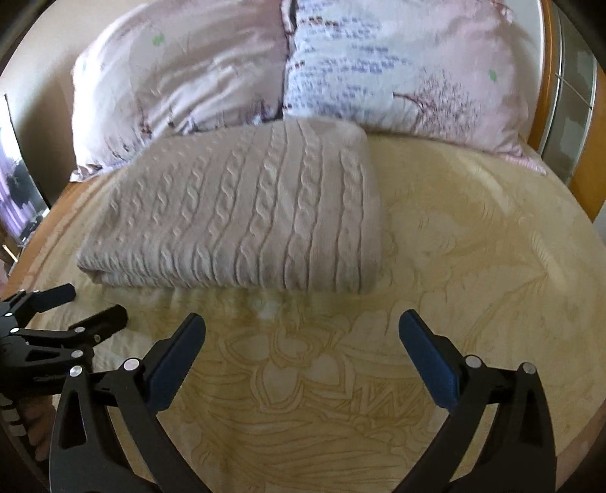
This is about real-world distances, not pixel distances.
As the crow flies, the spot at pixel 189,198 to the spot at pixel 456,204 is 8.8 inches.
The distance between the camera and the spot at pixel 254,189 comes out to 6.2 inches.
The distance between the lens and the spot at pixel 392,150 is 9.7 inches.
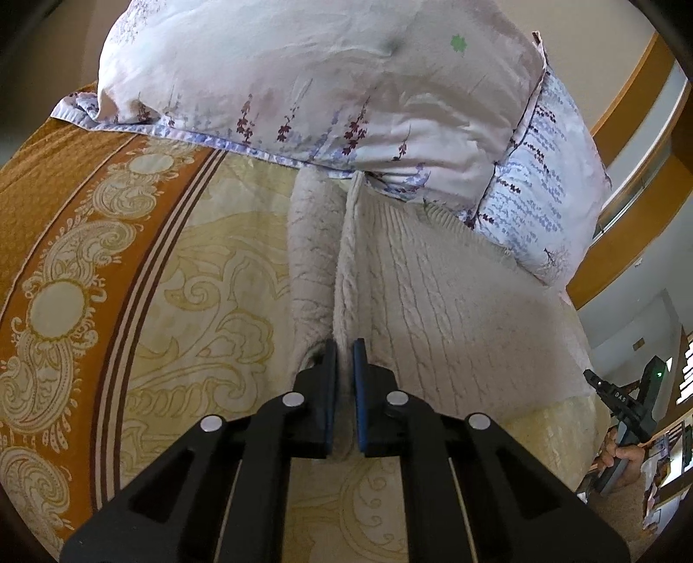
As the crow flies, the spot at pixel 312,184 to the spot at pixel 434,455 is 7.9 inches.
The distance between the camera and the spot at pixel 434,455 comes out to 2.1 inches.
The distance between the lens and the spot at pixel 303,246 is 6.8 inches.
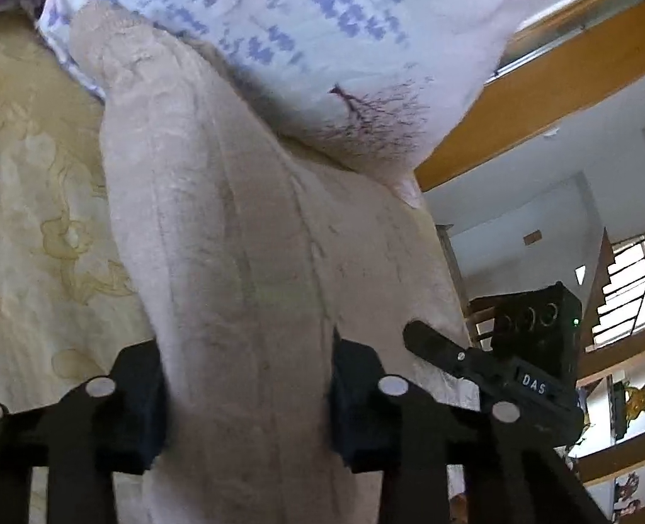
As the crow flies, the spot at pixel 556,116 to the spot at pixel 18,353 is 73.4 inches.
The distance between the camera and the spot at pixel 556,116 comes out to 55.4 inches.
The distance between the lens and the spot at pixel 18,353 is 3.5 inches.
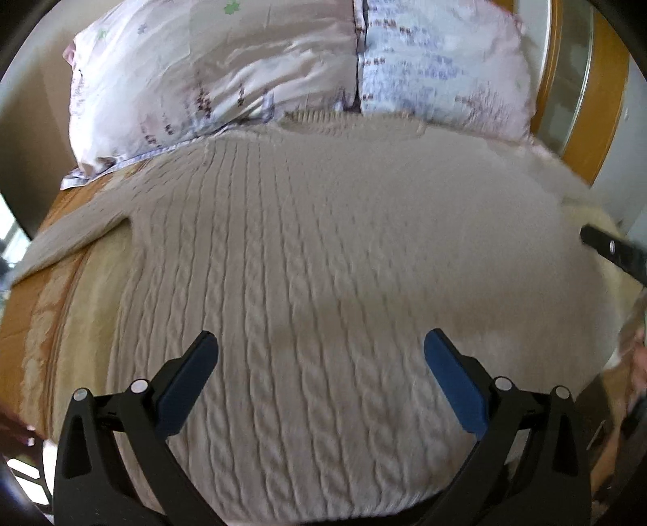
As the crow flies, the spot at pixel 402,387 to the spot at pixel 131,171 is 17.6 inches.
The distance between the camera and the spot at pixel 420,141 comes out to 11.6 inches.
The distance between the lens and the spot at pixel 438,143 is 11.5 inches.
